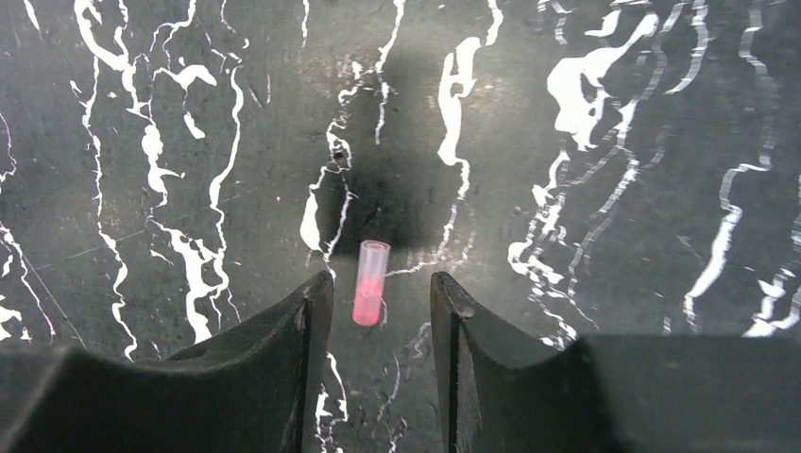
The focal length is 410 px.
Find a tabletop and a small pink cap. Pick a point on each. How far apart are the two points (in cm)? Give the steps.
Tabletop: at (586, 142), depth ≈ 18.2 cm
Small pink cap: at (368, 282), depth ≈ 18.6 cm
Offset across the image ≈ 11.6 cm
Depth offset = 18.6 - 18.2 = 0.4 cm
Straight-line distance = √(offset across the image² + depth offset²) = √(11.6² + 0.4²) = 11.6 cm
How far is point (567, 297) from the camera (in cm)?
20.5
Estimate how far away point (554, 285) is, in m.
0.203
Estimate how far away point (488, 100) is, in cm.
17.4
